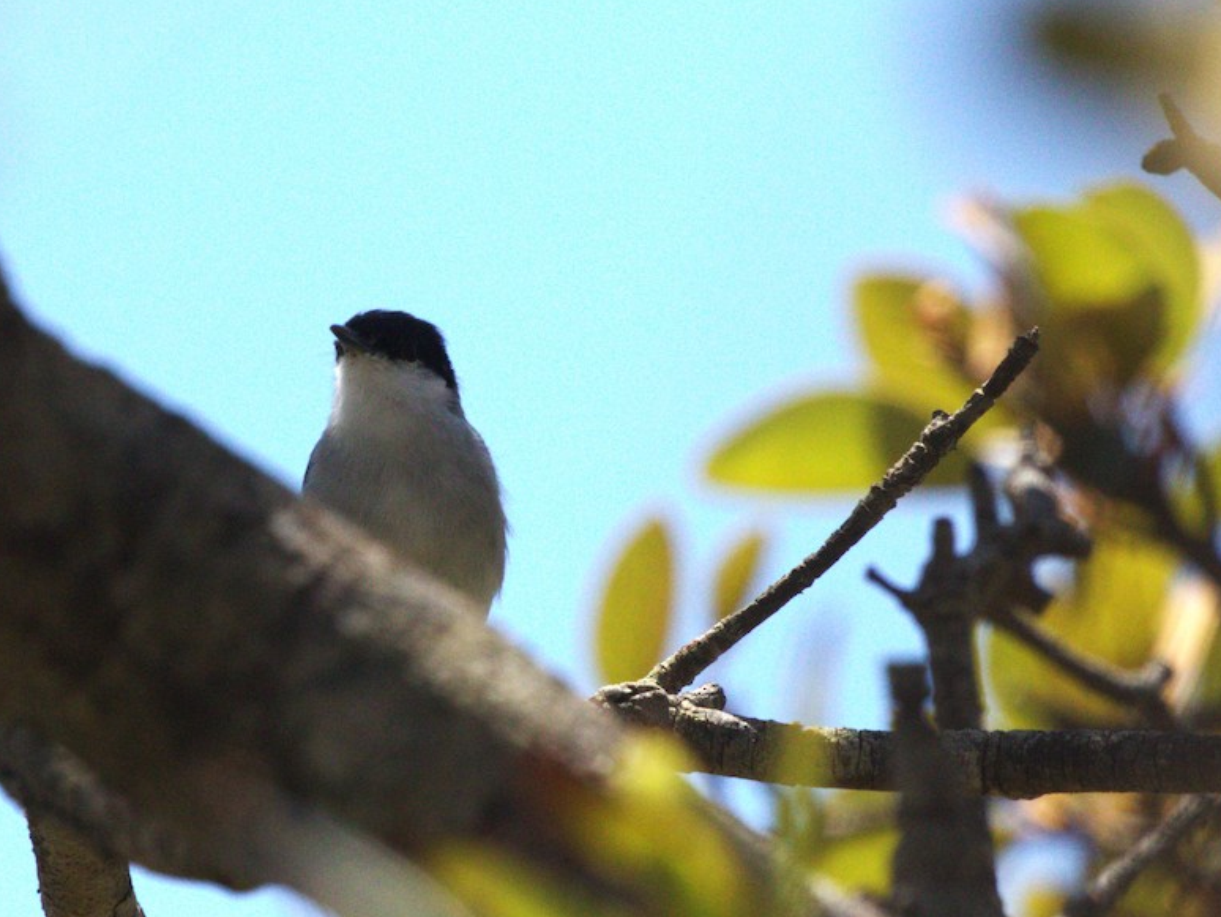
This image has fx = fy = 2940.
the thin twig at pixel 849,526 camera range (cm):
61.0
real length of the thin twig at pixel 849,526 (cm):
11.5
the thin twig at pixel 849,526 width estimate (cm):
0.5
